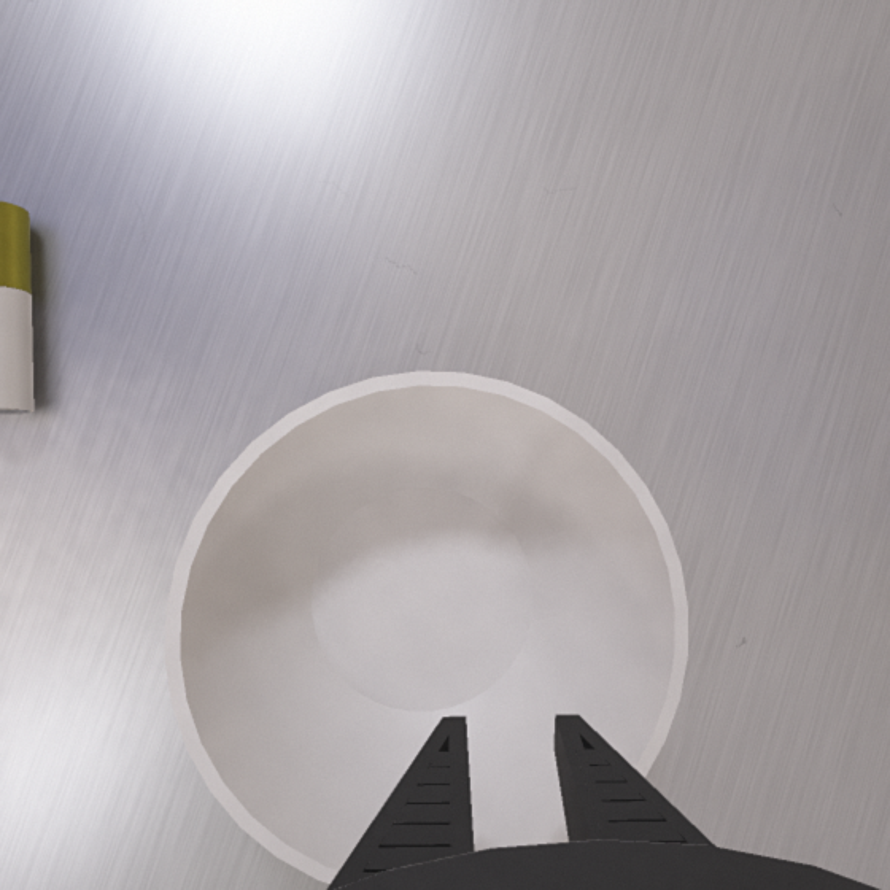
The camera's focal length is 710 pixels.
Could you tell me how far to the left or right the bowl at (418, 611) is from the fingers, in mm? 17 mm left
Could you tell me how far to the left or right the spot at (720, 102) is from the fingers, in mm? 68 mm right
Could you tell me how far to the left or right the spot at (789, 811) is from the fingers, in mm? 85 mm right
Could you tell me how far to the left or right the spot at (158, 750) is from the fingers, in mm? 83 mm left
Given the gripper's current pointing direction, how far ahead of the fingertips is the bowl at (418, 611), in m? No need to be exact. 0.07 m
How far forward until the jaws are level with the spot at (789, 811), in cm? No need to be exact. 6 cm
